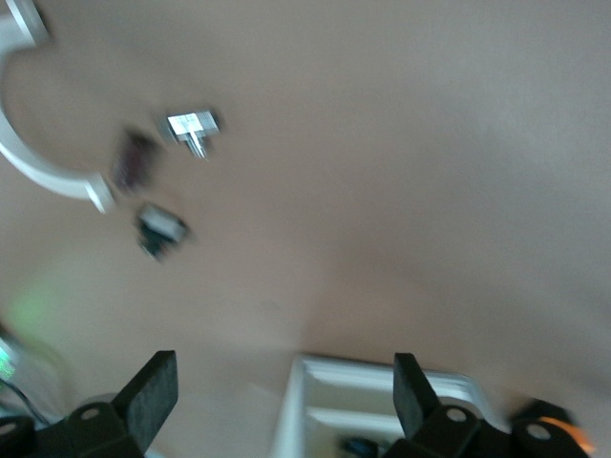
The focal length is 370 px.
[request] fingertips to the white curved clip at (22, 28), forward component along the tool axis only, in millimeters?
[reply] 177 millimeters
[request] State the lateral offset of the white curved clip at (22, 28) with respect to the gripper tips. (Unit: millimeters)
[reply] left: 239 millimeters
[request] In the tool frame, what's the up-or-down component of the offset to the white curved clip at (22, 28) from the tool axis, in millimeters?
[reply] up: 226 millimeters
